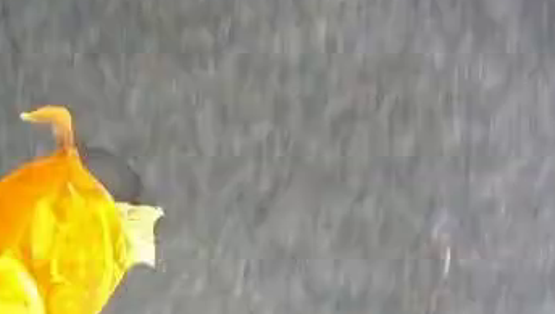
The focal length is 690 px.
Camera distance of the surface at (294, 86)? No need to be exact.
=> around 673 millimetres
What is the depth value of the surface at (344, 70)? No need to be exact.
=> around 660 millimetres
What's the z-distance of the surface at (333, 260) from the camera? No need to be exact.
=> around 701 millimetres
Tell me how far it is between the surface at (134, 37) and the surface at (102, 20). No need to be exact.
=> around 40 millimetres
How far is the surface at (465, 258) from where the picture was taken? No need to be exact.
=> around 675 millimetres
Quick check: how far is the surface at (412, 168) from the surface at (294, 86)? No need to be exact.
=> around 130 millimetres
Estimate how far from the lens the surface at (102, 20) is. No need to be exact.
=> around 695 millimetres
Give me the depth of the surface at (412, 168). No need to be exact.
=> around 668 millimetres
